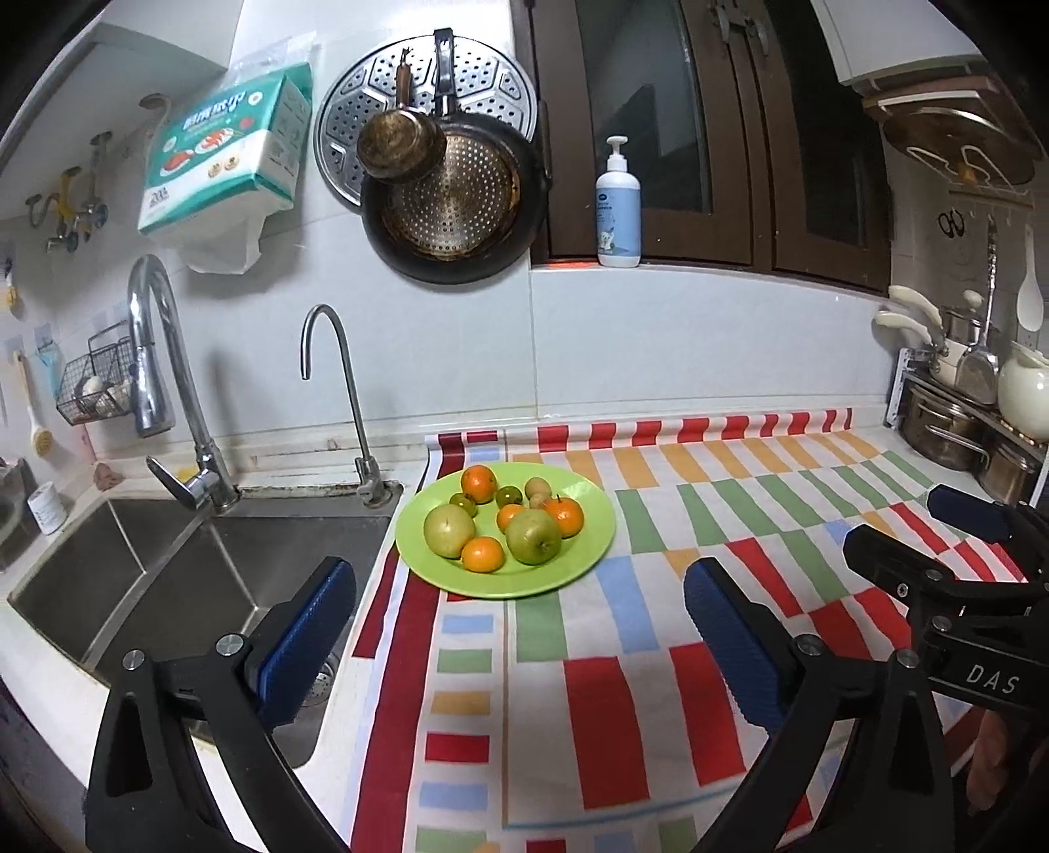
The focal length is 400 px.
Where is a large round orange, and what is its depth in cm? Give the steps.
Pixel: (482, 555)
Endpoints: (461, 555), (504, 555)
Size in pixels = 504 - 461 = 43 px
True size ≈ 3.8 cm
Distance = focal length × true size / size in pixels = 400 × 3.8 / 43 = 35.3 cm
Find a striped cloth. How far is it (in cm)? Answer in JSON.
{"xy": [573, 718], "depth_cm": 21.9}
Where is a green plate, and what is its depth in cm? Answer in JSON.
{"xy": [515, 581], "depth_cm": 32.4}
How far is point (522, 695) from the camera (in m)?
0.238
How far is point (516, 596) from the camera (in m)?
0.307
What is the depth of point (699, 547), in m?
0.360
